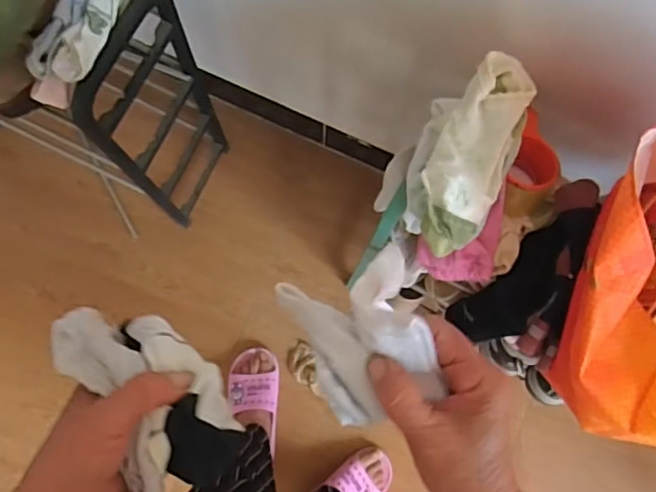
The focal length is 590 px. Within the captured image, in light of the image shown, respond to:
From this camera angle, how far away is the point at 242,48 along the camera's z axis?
1.040 meters

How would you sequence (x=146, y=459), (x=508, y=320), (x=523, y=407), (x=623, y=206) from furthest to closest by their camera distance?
1. (x=523, y=407)
2. (x=508, y=320)
3. (x=623, y=206)
4. (x=146, y=459)

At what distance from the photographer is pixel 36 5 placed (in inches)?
25.06

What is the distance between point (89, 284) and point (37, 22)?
630mm

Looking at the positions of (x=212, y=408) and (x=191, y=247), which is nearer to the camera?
(x=212, y=408)

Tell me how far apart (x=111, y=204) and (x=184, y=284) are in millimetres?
208

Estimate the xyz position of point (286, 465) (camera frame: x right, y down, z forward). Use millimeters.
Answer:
(-76, 412, 1069)

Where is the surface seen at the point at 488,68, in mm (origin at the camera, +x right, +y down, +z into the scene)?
(157, -170, 580)

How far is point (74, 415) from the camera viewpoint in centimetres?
33.7

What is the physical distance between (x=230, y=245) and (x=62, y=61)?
23.36 inches

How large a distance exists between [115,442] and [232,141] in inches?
37.69

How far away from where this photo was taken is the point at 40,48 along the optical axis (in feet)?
2.128

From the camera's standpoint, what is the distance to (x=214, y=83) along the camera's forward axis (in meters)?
1.142

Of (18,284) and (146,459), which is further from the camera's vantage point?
(18,284)

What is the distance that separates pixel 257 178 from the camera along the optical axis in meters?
1.213

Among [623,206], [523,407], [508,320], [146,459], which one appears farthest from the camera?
[523,407]

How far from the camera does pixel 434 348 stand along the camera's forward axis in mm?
308

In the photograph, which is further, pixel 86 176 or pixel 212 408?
pixel 86 176

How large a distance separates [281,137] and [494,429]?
3.260 feet

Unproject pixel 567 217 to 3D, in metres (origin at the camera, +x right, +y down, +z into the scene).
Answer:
(0.280, -0.031, 0.673)

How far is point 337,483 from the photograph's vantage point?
1.043m

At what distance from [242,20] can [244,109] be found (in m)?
0.220

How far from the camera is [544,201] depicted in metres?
0.687
